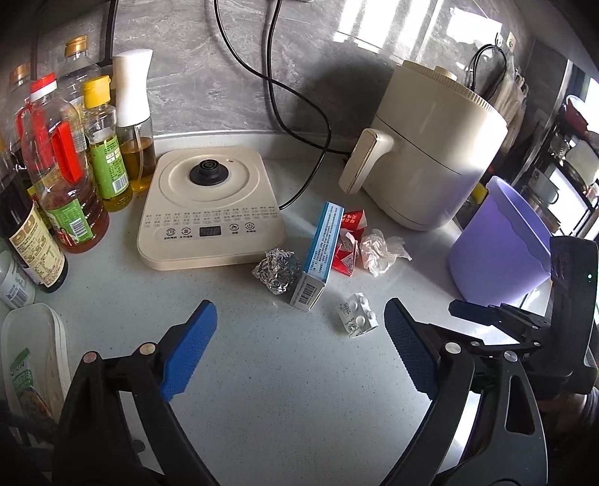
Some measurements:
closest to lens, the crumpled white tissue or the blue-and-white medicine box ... the blue-and-white medicine box
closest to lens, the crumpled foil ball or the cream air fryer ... the crumpled foil ball
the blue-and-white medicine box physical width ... 2.2 cm
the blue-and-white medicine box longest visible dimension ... 12.0 cm
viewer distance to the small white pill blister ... 21.9 cm
